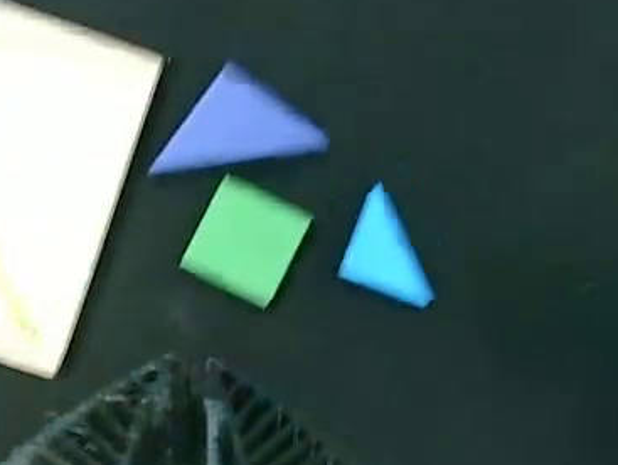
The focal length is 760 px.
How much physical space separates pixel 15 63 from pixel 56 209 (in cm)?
5.5

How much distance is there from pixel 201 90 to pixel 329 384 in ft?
0.395

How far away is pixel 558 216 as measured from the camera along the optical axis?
0.304 metres

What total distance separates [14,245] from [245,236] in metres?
0.084

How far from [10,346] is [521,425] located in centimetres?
19.4

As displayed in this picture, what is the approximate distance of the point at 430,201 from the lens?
296 millimetres

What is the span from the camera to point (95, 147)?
276 millimetres

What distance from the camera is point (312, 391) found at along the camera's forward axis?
28.8 cm

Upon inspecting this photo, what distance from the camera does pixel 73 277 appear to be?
273 mm

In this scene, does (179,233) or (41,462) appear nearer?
(41,462)

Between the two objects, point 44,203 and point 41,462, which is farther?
point 44,203

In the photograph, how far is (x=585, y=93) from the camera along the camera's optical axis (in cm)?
30.7

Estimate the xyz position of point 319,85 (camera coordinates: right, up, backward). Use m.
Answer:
(0.004, 0.055, -0.290)

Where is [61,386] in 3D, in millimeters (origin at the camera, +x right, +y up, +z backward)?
(-91, -57, -273)

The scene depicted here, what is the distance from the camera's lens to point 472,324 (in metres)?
0.297

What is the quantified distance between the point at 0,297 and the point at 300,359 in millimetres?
113

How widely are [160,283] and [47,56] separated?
3.64 inches

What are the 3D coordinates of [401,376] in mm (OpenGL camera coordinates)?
(35, -55, -293)

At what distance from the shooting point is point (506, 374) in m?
0.299

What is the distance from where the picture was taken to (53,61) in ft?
0.901

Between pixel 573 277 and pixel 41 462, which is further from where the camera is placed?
pixel 573 277
